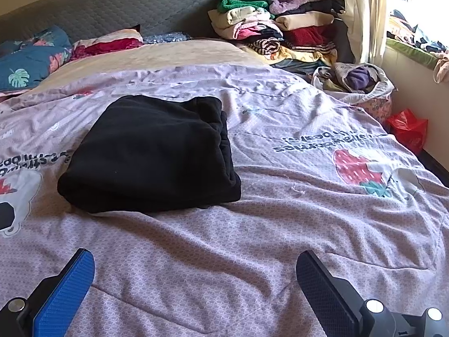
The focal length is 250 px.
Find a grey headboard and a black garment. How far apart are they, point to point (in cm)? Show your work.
Grey headboard: pixel (173, 2), depth: about 165.5 cm
Black garment: pixel (151, 153), depth: about 27.6 cm
Difference in the image plane: about 144.6 cm
Depth difference = 165.5 - 27.6 = 137.9 cm
Total distance = sqrt(difference in the image plane^2 + depth difference^2) = sqrt(144.6^2 + 137.9^2) = 199.8 cm
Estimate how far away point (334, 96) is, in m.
1.25
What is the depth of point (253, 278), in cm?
20.1
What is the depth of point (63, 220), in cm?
25.8
